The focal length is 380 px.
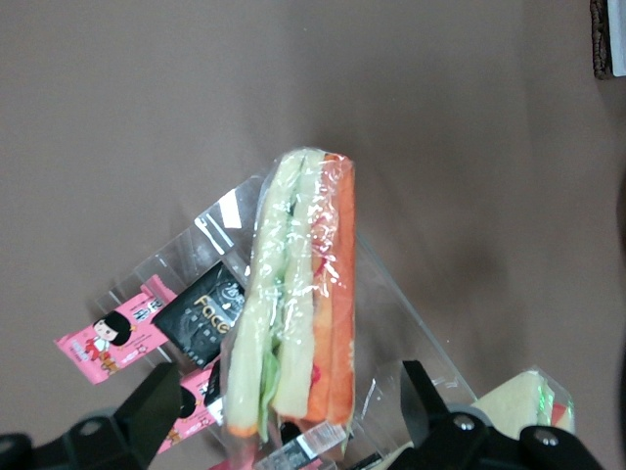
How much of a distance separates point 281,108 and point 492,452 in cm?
33.3

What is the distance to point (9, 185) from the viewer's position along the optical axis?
0.367 m

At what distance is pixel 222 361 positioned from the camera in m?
0.161

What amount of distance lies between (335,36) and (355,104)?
0.064m

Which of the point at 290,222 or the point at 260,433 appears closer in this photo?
the point at 260,433

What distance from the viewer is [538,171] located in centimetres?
38.3

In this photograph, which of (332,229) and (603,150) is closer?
(332,229)

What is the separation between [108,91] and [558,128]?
0.443 metres

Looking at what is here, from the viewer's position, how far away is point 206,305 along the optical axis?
26.9 cm

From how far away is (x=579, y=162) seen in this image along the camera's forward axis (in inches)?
15.06

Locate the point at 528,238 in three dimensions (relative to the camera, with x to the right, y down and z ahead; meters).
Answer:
(0.223, 0.003, 0.395)

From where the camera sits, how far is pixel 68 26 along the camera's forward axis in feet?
1.128

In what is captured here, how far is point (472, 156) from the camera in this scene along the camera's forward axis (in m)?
0.378

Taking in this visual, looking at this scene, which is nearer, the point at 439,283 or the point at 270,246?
the point at 270,246

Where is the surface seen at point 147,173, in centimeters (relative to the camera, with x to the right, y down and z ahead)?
(-16.7, -6.1, 37.0)

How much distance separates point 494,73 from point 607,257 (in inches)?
9.15

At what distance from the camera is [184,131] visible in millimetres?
364

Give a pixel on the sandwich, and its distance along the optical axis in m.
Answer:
(292,305), 0.158 m
